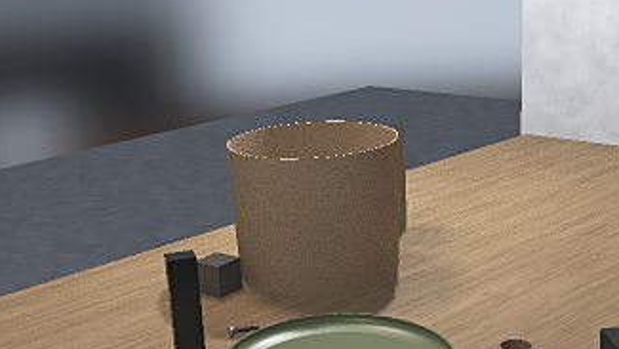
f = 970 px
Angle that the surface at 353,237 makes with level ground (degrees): 88
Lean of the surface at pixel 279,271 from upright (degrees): 2
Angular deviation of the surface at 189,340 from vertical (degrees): 0
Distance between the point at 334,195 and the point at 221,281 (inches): 7
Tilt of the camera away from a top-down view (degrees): 76
